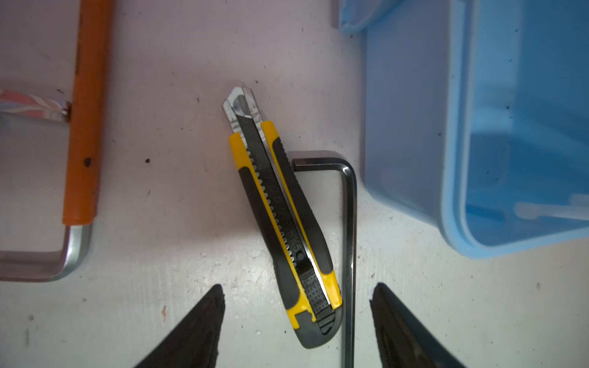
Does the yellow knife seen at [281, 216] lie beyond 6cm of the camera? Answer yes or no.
Yes

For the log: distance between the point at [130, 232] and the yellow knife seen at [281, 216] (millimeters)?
88mm

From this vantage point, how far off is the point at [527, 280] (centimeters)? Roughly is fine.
21cm

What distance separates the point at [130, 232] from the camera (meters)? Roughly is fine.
0.12m

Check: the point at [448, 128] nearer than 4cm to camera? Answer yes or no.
No

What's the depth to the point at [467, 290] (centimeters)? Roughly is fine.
19cm

